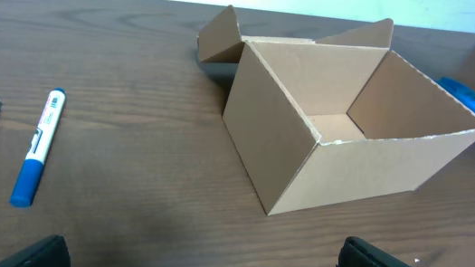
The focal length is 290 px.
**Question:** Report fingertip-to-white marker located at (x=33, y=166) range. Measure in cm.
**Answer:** 20.2 centimetres

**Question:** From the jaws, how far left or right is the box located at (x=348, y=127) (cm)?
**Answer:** right: 19.6 centimetres

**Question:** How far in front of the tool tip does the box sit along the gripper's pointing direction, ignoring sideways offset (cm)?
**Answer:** 29.1 centimetres

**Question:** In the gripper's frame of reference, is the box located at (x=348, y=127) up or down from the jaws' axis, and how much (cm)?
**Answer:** down: 7.2 centimetres

